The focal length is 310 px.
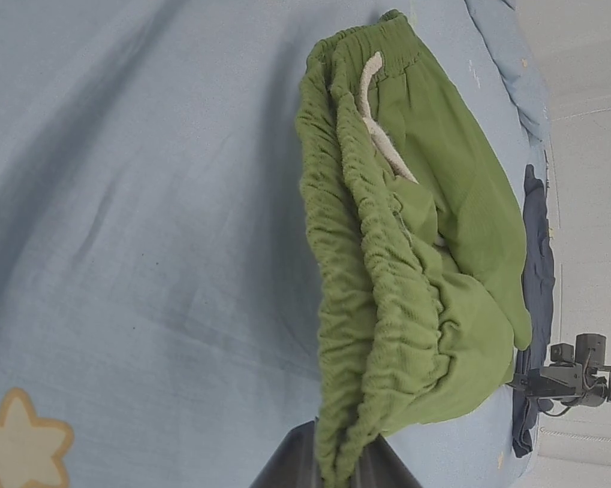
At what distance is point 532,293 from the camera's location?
23.27 inches

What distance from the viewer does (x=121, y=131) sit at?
0.103m

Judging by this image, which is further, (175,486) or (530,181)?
(530,181)

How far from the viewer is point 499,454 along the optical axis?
39.4cm

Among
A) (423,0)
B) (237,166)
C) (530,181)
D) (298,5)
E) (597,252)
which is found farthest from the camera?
(597,252)

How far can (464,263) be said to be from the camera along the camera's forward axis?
193mm

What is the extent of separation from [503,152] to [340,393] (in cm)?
57.9

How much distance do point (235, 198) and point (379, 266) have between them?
74 millimetres

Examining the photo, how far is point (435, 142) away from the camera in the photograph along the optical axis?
0.562 ft

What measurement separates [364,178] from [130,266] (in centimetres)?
8.6

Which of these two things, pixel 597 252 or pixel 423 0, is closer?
pixel 423 0

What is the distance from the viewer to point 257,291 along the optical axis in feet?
0.450

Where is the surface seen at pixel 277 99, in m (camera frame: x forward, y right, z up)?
(0.154, -0.015, 0.075)

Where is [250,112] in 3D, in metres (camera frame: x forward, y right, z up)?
(0.143, -0.026, 0.063)

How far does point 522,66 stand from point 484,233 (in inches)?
28.50

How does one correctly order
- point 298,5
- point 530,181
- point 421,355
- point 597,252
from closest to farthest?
point 421,355, point 298,5, point 530,181, point 597,252

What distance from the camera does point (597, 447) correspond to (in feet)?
1.704

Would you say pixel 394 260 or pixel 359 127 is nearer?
pixel 394 260

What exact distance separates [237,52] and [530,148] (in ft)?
3.173

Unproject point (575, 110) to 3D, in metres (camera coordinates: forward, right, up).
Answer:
(0.980, 1.121, 0.593)

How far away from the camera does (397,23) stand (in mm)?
162

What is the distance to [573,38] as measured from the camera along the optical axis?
1127 millimetres

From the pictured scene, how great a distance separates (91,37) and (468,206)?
0.212m
